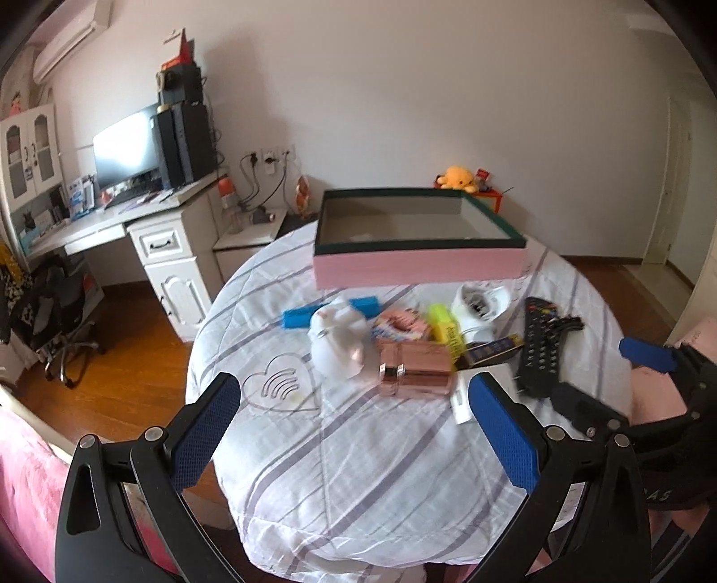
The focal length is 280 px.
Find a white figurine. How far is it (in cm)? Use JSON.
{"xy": [337, 328], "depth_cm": 22.4}
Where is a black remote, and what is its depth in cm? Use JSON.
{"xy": [538, 371], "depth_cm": 19.9}
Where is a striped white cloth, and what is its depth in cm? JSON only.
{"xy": [342, 482], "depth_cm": 15.4}
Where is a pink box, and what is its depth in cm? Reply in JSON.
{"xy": [372, 225], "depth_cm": 47.8}
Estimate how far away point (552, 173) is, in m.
1.309
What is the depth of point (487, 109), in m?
1.115
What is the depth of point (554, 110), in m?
1.063
